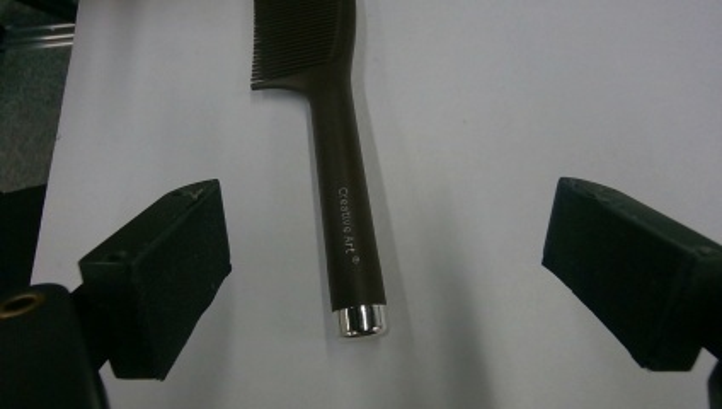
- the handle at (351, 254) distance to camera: 12.9cm
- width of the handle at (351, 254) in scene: 1.8cm
